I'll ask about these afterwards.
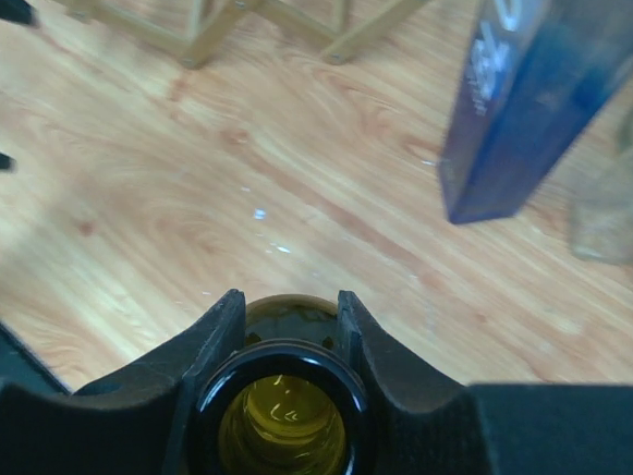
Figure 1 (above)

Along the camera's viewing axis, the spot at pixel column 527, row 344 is 37.0 cm out.
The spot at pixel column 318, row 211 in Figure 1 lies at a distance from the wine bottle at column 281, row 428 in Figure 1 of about 33.3 cm.
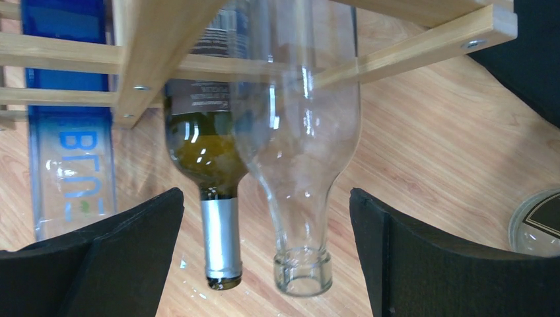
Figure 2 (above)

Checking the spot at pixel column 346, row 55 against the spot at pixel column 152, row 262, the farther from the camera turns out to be the spot at pixel column 346, row 55.
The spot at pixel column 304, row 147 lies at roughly 13.2 cm from the camera.
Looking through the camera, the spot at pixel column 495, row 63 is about 22.5 cm away.
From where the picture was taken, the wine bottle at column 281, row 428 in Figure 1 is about 9.9 cm away.
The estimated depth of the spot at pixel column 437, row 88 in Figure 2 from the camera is 25.2 cm.
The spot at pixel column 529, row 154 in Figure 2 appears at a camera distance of 23.6 cm.
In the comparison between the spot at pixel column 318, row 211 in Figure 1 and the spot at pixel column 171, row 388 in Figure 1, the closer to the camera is the spot at pixel column 171, row 388 in Figure 1.
